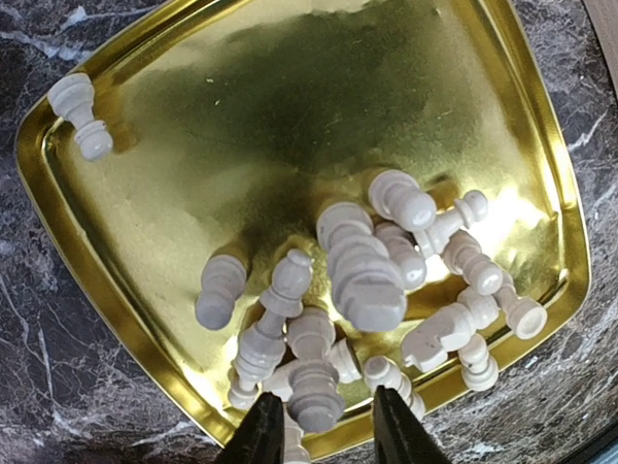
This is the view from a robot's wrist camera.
the cream-white pawn at (x=72, y=93) depth estimate: 8.5 centimeters.
jaw alignment to the gold tray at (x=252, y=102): Left: 2.4 centimeters, up: 7.7 centimeters.
left or right from the fingertips to the cream-white pawn at (x=72, y=93): Left.
